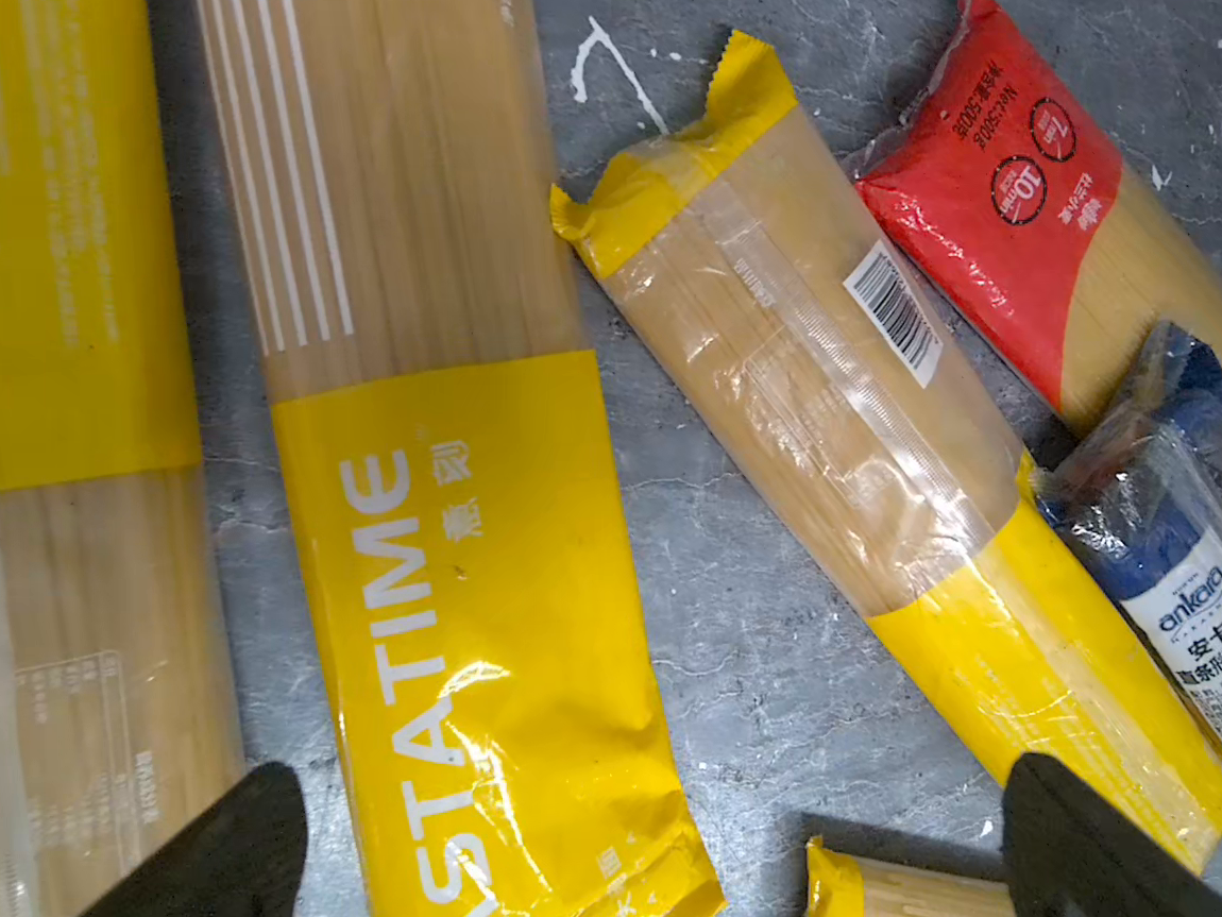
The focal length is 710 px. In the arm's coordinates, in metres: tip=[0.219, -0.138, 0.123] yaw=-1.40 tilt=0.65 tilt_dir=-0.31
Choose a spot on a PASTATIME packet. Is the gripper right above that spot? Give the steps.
PASTATIME packet: at (499, 638)
Going straight down, the gripper lands at: (535, 662)
Error right in the image ≈ -0.008 m
Error up in the image ≈ 0.005 m
Image right, in the arm's axes = (cos(yaw), sin(yaw)) = (cos(-1.40), sin(-1.40)) = (0.170, -0.985)
Image up, in the arm's axes = (-sin(yaw), cos(yaw)) = (0.985, 0.170)
Move = error right * image right + error up * image up = -0.008 * (0.170, -0.985) + 0.005 * (0.985, 0.170) = (0.004, 0.009) m
Goal = tip + move = (0.219, -0.138) + (0.004, 0.009) = (0.223, -0.129) m
Length of the move = sqrt(0.004^2 + 0.009^2) = 0.010 m
Lined up (within 0.02 m)? 0.010 < 0.02, so yes
